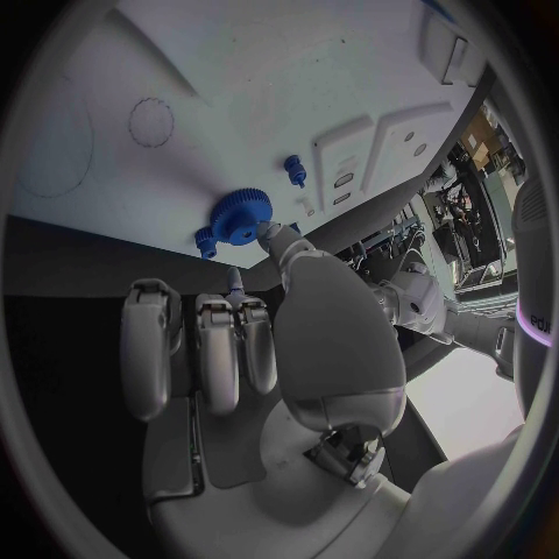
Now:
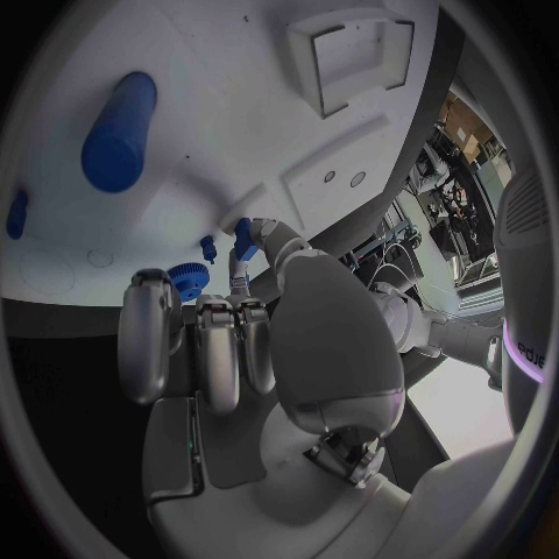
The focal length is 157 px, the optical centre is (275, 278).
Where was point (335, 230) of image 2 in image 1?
[374, 204]
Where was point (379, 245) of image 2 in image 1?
[387, 237]
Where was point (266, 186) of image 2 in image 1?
[368, 122]
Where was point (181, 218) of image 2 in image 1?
[291, 109]
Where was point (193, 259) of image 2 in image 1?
[265, 185]
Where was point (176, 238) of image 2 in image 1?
[268, 139]
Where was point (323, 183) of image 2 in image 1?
[401, 142]
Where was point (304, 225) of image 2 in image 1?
[366, 184]
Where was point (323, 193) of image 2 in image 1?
[395, 153]
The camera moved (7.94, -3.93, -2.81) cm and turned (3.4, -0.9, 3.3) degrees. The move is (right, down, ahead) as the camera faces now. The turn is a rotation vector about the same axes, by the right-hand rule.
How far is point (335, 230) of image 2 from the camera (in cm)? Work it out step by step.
Match in image 1: (374, 204)
Lens distortion: too large to triangulate
Estimated depth ≈ 31.0 cm
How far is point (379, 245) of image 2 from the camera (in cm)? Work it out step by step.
Match in image 1: (387, 237)
Lens distortion: too large to triangulate
Estimated depth ≈ 120.1 cm
